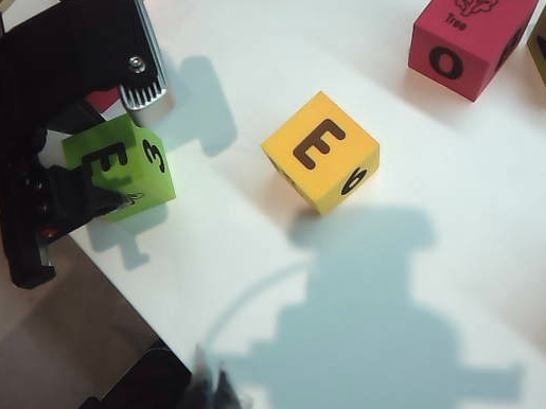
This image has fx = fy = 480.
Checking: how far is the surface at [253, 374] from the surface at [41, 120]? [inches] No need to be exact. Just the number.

8

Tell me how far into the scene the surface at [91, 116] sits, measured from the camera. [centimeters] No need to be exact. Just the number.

31

